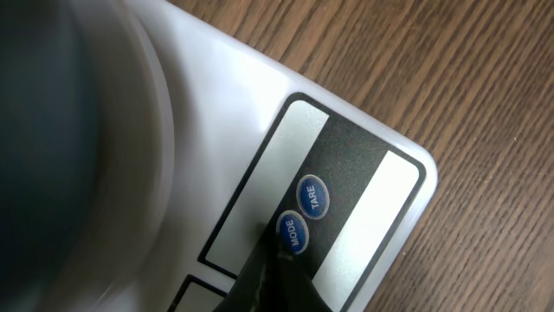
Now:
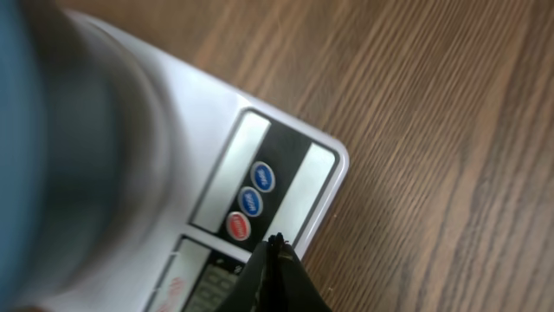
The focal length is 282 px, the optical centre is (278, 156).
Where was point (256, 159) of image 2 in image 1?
[305, 169]
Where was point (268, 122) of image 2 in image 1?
[326, 116]
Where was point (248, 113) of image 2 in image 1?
[297, 103]
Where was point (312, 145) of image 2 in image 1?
[388, 152]
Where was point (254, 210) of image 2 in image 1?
[295, 244]
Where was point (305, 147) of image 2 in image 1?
[378, 155]
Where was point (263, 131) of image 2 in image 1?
[318, 128]
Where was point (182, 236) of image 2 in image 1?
[189, 278]
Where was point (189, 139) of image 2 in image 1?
[206, 136]
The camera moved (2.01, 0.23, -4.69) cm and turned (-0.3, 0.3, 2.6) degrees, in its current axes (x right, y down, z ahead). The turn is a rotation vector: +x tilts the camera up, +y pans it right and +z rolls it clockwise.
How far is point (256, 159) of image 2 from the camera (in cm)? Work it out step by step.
Match in image 1: (305, 169)
Lens distortion: small
Without the rotation = (305, 169) rotated by (0.3, -0.3, -2.6) degrees = (304, 166)
Disparity in x = 304 − 256 = 48 px
Pixels from centre = 304 − 278 = 26 px
Depth = (focal length × move right − pixels from centre × move ahead) / disparity = (282 × 2.01 − 26 × (-4.69)) / 48 = (566.82 − (-121.94)) / 48 = 688.76 / 48 = 14.3 cm
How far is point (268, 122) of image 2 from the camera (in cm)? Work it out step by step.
Match in image 1: (326, 116)
Lens distortion: small
Without the rotation = (326, 116) rotated by (0.3, -0.3, -2.6) degrees = (323, 112)
Disparity in x = 323 − 268 = 55 px
Pixels from centre = 323 − 278 = 45 px
Depth = (focal length × move right − pixels from centre × move ahead) / disparity = (282 × 2.01 − 45 × (-4.69)) / 55 = (566.82 − (-211.05)) / 55 = 777.87 / 55 = 14.1 cm
